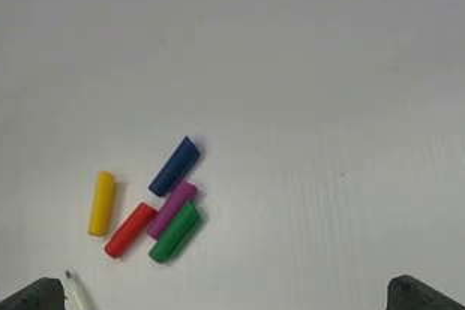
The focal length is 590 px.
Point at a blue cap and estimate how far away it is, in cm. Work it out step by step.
Position in the image: (176, 165)
Endpoints: (156, 195), (196, 143)
Apparent size = sqrt((196 - 156)^2 + (195 - 143)^2) = 66 px
Physical size: about 4.1 cm
Depth = focal length * physical size / apparent size = 590 * 4.1 / 66 = 36.7 cm
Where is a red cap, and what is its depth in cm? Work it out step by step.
Position in the image: (131, 229)
Endpoints: (109, 256), (150, 206)
Apparent size = sqrt((150 - 109)^2 + (256 - 206)^2) = 65 px
Physical size: about 4.1 cm
Depth = focal length * physical size / apparent size = 590 * 4.1 / 65 = 37.2 cm
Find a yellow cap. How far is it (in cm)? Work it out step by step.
Position in the image: (104, 202)
Endpoints: (97, 235), (109, 171)
Apparent size = sqrt((109 - 97)^2 + (235 - 171)^2) = 65 px
Physical size: about 4.2 cm
Depth = focal length * physical size / apparent size = 590 * 4.2 / 65 = 38.1 cm
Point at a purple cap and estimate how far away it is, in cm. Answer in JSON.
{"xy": [173, 208], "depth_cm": 36.4}
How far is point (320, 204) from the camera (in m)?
0.34
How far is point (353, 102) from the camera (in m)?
0.34
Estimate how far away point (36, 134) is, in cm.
43.0
